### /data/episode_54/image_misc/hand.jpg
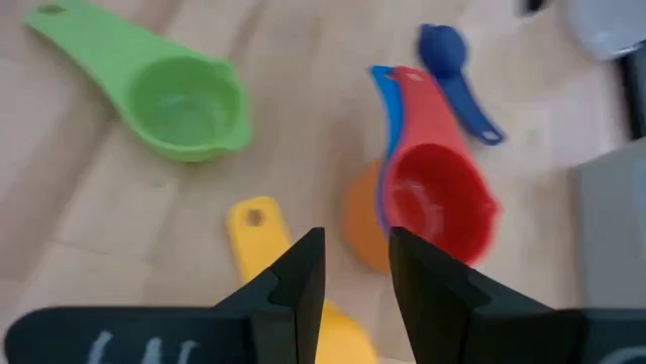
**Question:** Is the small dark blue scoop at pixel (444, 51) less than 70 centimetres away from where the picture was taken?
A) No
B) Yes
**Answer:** B)

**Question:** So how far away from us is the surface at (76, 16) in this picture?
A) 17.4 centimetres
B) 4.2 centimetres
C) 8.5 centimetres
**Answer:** A)

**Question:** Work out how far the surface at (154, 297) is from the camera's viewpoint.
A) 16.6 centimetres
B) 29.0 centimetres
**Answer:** A)

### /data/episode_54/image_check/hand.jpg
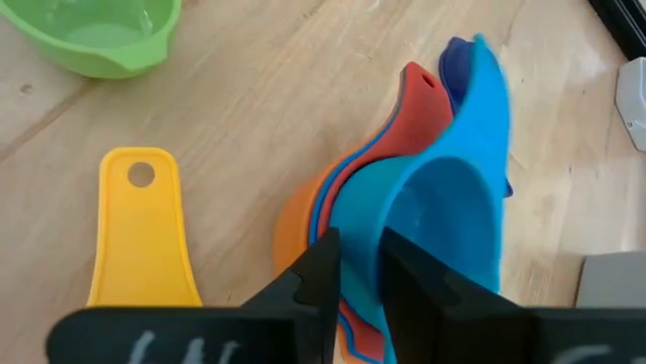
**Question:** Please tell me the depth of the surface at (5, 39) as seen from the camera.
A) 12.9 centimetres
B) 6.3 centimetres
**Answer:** A)

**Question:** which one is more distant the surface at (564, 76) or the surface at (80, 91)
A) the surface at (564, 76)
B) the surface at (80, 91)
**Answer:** A)

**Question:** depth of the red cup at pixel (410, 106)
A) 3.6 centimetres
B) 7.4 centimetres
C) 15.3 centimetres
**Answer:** C)

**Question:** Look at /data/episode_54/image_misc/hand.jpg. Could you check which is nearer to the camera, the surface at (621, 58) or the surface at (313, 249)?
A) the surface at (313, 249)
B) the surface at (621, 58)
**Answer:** A)

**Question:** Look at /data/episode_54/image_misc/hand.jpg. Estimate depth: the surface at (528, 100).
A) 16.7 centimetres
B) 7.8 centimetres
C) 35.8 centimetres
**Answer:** C)

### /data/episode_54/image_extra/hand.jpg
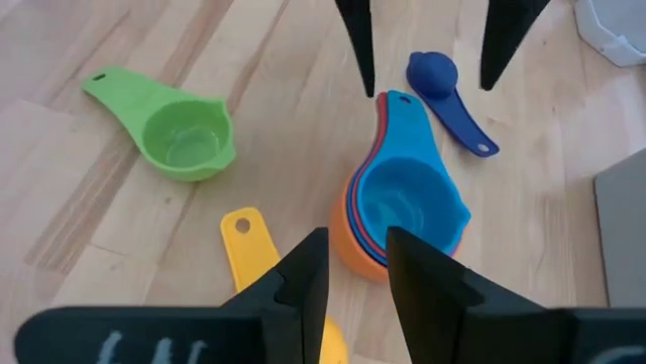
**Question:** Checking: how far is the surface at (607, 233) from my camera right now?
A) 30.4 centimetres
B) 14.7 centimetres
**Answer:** A)

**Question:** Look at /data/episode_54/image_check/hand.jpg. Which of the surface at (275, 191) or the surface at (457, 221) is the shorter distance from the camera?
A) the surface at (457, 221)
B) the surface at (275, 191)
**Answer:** A)

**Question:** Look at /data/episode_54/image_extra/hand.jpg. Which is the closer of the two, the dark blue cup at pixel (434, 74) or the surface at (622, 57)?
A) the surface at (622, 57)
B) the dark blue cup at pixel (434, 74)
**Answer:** B)

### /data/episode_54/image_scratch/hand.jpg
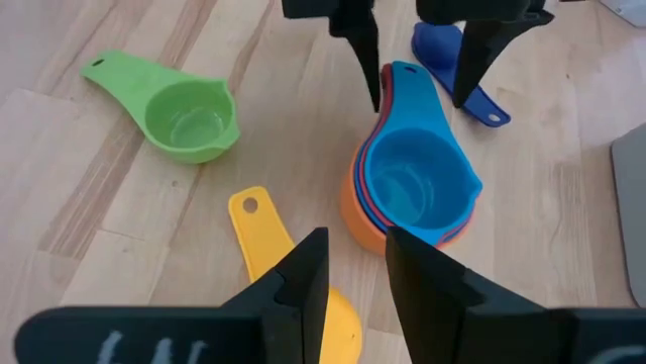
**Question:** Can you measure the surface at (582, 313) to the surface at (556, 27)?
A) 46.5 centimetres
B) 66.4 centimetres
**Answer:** A)

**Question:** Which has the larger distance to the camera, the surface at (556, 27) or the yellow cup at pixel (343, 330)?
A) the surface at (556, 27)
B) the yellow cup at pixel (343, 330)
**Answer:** A)

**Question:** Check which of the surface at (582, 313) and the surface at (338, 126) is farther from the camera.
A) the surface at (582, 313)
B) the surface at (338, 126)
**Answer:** B)

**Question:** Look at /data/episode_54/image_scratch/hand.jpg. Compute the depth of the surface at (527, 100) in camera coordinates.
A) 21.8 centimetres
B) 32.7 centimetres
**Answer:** B)

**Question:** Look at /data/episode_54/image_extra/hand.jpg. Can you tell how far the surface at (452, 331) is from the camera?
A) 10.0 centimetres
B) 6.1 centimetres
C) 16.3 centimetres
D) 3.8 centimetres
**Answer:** B)

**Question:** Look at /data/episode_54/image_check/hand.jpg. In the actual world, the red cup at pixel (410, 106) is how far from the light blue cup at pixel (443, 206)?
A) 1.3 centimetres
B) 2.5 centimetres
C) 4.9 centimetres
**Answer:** C)

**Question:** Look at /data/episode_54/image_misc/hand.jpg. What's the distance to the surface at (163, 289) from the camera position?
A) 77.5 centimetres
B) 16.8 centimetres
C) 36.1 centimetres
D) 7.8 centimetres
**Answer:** B)

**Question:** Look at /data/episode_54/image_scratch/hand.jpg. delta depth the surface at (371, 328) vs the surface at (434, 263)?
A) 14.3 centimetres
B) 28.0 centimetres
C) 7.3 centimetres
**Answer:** A)

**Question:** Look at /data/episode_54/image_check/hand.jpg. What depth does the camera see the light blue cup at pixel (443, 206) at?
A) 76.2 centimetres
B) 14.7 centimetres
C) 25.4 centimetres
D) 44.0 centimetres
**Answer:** B)

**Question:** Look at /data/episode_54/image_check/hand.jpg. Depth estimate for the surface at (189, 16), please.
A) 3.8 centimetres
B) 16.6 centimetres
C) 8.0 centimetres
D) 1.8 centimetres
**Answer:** B)

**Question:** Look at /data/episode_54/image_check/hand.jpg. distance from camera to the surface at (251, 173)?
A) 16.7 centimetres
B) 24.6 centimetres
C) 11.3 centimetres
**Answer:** A)

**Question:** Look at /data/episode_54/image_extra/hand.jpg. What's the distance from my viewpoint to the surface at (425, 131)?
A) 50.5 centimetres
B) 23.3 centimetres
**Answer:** B)

